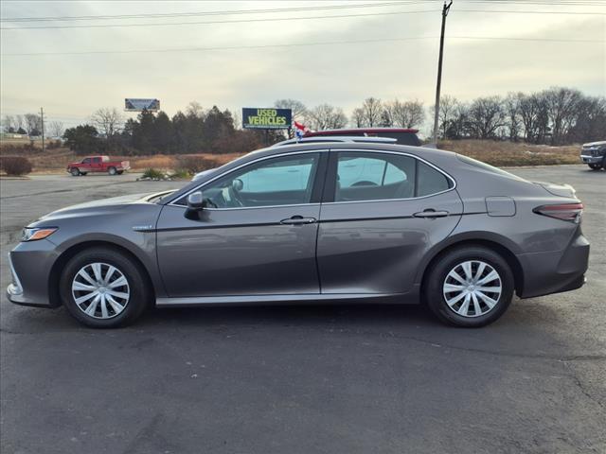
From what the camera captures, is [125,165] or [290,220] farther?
[125,165]

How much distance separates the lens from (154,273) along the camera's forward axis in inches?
159

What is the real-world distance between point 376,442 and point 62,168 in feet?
206

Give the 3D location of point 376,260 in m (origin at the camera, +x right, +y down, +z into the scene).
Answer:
(0.63, 0.29, 3.93)

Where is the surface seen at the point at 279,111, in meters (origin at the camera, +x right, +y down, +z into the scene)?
(-2.43, -12.16, 48.19)

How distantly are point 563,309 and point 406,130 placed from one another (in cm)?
454

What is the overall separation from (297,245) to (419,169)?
1.28 m

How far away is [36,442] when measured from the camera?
2564 mm

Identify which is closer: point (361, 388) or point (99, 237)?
point (361, 388)

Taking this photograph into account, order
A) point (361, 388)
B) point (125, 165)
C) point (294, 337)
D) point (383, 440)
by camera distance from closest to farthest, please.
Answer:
1. point (383, 440)
2. point (361, 388)
3. point (294, 337)
4. point (125, 165)

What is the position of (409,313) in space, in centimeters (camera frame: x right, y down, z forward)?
(102, 83, 441)

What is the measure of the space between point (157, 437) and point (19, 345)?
202cm

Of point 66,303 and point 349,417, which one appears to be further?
point 66,303

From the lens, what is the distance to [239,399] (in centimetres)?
295

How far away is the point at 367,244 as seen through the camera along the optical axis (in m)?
3.90

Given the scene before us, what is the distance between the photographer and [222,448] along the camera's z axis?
2.47 m

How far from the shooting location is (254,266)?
3.95 metres

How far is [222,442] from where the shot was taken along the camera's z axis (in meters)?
2.53

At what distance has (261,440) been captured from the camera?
99.7 inches

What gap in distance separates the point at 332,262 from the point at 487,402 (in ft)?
5.26

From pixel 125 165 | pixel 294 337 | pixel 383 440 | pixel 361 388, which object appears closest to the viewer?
pixel 383 440

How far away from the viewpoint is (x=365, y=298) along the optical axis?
3.98 m

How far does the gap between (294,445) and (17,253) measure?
3137 millimetres
